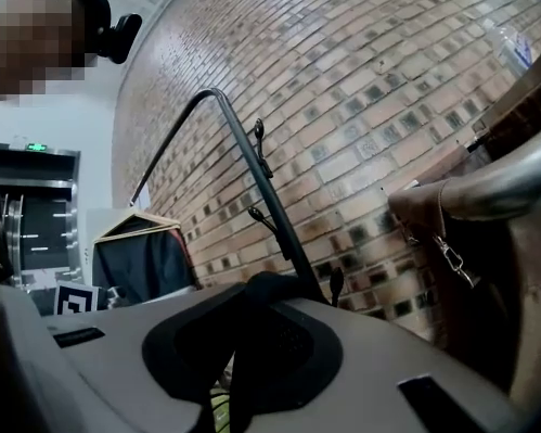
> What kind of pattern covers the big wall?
A brick pattern in mixed tan and dark tones
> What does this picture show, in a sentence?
It shows a gripper's view of a dark metal rack with hooks in front of a brick-patterned wall, with a brown leather-like item hanging on the right.
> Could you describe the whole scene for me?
A tilted, wide-angle view shows a brick-patterned wall with a dark metal rack with hooks curving up in front of it. A brown leather-like item with a metal clasp hangs on the right, and a dark item hangs on the left near a doorway with a green sign above it. The grey and black body of the gripper fills the bottom, and a blurred-out patch covers the top left corner.
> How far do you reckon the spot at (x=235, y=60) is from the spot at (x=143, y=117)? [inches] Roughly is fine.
48
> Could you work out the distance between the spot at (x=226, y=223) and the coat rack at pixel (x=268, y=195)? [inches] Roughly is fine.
16
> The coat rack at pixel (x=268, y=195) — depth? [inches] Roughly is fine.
11
